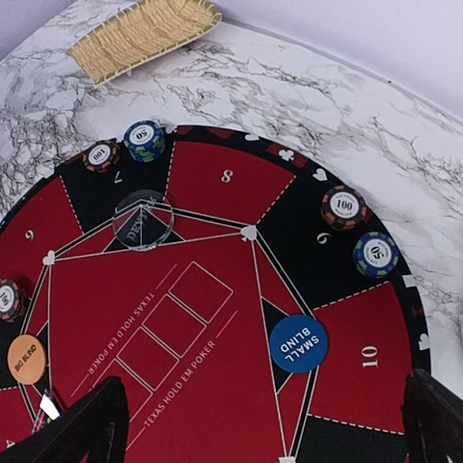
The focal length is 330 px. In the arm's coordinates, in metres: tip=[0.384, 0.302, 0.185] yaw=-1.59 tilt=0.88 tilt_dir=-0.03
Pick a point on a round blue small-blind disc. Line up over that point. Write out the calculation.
Round blue small-blind disc: pixel (297, 344)
Going straight down, the gripper lands at: (262, 382)
Offset right in the picture ≈ 0.029 m
Offset up in the picture ≈ 0.031 m
Picture right, in the arm's axes = (cos(yaw), sin(yaw)) = (cos(-1.59), sin(-1.59)) = (-0.019, -1.000)
Picture up, in the arm's axes = (-sin(yaw), cos(yaw)) = (1.000, -0.019)
Move = offset right × picture right + offset up × picture up = 0.029 × (-0.019, -1.000) + 0.031 × (1.000, -0.019) = (0.030, -0.030) m
Goal = tip + move = (0.384, 0.302) + (0.030, -0.030) = (0.414, 0.272) m
Distance to move = √(0.030² + (-0.030)²) = 0.042 m
Lined up before moving (within 0.02 m)? 0.042 ≥ 0.02, so no
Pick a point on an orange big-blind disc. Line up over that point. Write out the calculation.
Orange big-blind disc: pixel (26, 357)
Going straight down, the gripper lands at: (262, 382)
Offset right in the picture ≈ -0.222 m
Offset up in the picture ≈ 0.001 m
Picture right, in the arm's axes = (cos(yaw), sin(yaw)) = (cos(-1.59), sin(-1.59)) = (-0.019, -1.000)
Picture up, in the arm's axes = (-sin(yaw), cos(yaw)) = (1.000, -0.019)
Move = offset right × picture right + offset up × picture up = -0.222 × (-0.019, -1.000) + 0.001 × (1.000, -0.019) = (0.005, 0.222) m
Goal = tip + move = (0.384, 0.302) + (0.005, 0.222) = (0.389, 0.524) m
Distance to move = √(0.005² + 0.222²) = 0.222 m
Lined up before moving (within 0.02 m)? 0.222 ≥ 0.02, so no
